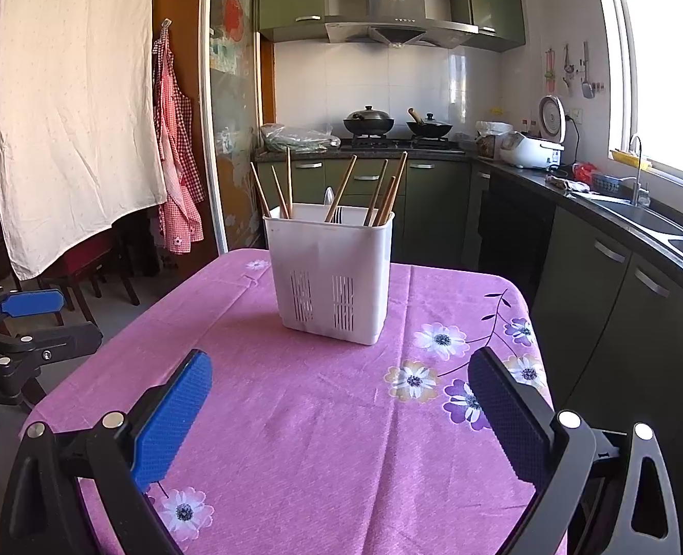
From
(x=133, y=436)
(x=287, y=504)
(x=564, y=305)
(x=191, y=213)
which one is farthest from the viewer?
(x=191, y=213)

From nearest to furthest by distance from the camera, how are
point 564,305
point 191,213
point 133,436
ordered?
point 133,436
point 564,305
point 191,213

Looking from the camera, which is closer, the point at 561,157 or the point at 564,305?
the point at 564,305

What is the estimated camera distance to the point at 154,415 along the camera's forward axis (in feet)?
0.24

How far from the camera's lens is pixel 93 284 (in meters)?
1.80

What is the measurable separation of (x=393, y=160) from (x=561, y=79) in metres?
1.20

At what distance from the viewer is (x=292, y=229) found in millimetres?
341

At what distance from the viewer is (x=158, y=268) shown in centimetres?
210.2

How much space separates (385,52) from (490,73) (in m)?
0.81

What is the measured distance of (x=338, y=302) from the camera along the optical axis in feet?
1.22

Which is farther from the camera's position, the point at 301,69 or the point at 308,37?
the point at 301,69

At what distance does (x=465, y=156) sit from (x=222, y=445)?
1.85 m

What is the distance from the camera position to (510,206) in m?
1.22

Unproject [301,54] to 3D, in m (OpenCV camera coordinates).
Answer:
(-0.280, -1.592, 1.847)

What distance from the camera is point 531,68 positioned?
1470mm

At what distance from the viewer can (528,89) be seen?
1.56 m

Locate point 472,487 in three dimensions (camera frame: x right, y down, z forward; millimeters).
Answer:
(113, 181, 211)

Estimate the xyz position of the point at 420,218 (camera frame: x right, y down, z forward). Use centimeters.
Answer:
(48.3, -35.3, 186.2)

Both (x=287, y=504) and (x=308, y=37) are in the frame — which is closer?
(x=287, y=504)

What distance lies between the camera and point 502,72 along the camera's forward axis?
70.39 inches

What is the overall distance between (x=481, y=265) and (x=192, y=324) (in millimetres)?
1540

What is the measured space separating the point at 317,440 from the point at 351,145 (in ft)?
6.07

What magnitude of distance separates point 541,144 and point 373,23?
116.1cm
